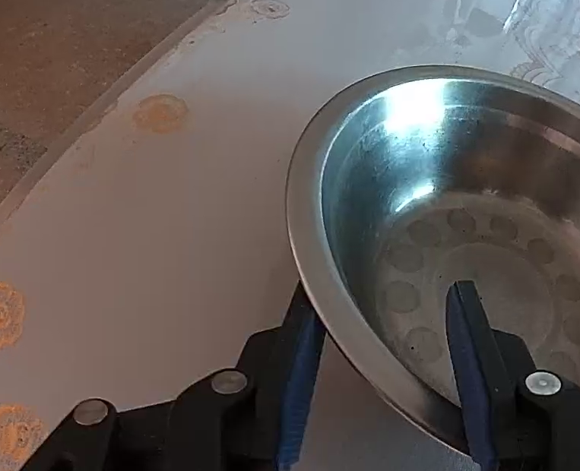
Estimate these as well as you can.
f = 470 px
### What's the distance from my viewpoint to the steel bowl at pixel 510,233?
It's roughly 0.184 meters from the lens.

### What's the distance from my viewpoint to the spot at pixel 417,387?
It's roughly 0.100 meters from the lens.

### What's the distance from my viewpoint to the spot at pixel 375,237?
It's roughly 0.175 meters from the lens.

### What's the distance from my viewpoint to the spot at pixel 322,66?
It's roughly 0.246 meters from the lens.

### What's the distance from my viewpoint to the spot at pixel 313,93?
It's roughly 0.232 meters from the lens.

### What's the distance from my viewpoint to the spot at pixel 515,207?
It's roughly 0.188 meters from the lens.

